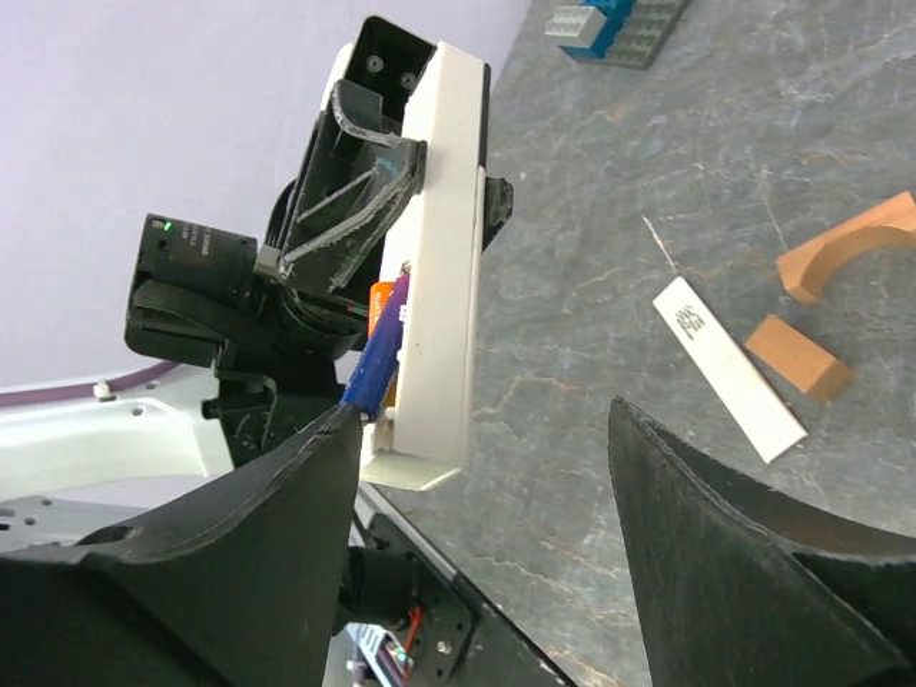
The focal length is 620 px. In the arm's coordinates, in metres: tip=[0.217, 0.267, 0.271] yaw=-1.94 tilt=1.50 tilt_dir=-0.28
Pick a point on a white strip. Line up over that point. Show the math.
White strip: at (767, 422)
Spot straight below the gripper: (888, 575)
Offset right in the image ≈ -0.036 m
Offset up in the image ≈ 0.092 m
Image right, in the arm's axes = (cos(yaw), sin(yaw)) = (cos(-1.94), sin(-1.94)) = (-0.361, -0.933)
Image up, in the arm's axes = (-sin(yaw), cos(yaw)) = (0.933, -0.361)
Move = offset right · image right + offset up · image up = -0.036 · (-0.361, -0.933) + 0.092 · (0.933, -0.361) = (0.099, 0.000) m
Goal = tip + move = (0.217, 0.267) + (0.099, 0.000) = (0.316, 0.267) m
Length of the move = √(0.099² + 0.000²) = 0.099 m
Lined up before moving (within 0.02 m)? 0.099 ≥ 0.02, so no
